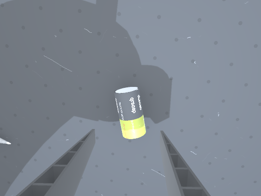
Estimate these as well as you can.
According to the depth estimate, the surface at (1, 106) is 226 mm from the camera.
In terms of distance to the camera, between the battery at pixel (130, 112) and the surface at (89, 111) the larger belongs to the surface at (89, 111).
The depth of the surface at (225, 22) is 180 mm.
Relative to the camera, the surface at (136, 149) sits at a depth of 226 mm.
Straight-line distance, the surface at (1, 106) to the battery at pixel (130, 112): 157 mm.
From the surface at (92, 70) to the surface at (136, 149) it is 107 mm.
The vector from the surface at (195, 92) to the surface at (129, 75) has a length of 74 mm.
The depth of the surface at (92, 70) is 205 mm.
